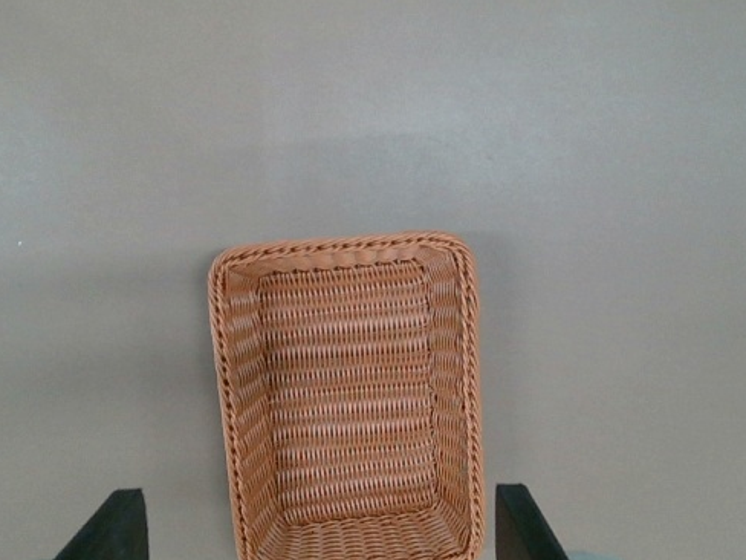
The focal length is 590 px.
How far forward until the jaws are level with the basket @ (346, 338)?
0.437 meters.
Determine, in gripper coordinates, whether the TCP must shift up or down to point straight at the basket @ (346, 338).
Down.
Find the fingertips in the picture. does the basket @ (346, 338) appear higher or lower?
Higher.
